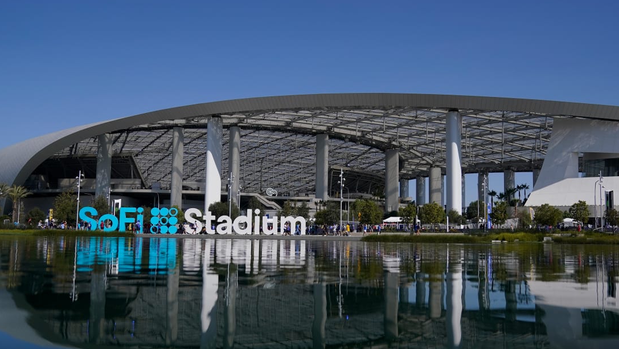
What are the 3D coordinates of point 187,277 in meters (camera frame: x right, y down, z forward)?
(-2.47, 2.07, 11.47)

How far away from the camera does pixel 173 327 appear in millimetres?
6051

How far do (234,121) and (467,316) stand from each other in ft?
199

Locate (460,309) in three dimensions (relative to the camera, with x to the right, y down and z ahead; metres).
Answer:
(2.00, 1.78, 7.41)

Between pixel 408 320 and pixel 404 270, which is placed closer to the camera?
pixel 408 320

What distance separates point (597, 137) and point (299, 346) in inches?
2349

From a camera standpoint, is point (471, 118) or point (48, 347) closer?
point (48, 347)

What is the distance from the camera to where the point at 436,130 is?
6688cm

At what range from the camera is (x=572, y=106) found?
54.3 metres

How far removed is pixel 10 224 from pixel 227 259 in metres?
42.6

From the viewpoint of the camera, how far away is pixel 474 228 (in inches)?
2233

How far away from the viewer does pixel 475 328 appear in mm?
6082

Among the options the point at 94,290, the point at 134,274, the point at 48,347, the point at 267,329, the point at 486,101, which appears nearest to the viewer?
the point at 48,347

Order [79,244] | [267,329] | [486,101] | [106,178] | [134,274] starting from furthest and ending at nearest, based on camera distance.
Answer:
1. [106,178]
2. [486,101]
3. [79,244]
4. [134,274]
5. [267,329]

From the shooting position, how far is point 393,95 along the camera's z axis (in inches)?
2177

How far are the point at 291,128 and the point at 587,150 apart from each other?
32.8m

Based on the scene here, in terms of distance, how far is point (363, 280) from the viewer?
1137 cm

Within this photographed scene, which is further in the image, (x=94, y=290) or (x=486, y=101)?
(x=486, y=101)

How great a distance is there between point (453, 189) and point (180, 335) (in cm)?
5356

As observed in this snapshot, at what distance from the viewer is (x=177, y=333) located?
18.9 feet

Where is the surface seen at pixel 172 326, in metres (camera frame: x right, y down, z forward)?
(-1.47, 1.63, 6.11)

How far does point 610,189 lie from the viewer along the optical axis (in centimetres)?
5735

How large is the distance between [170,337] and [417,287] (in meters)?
5.53
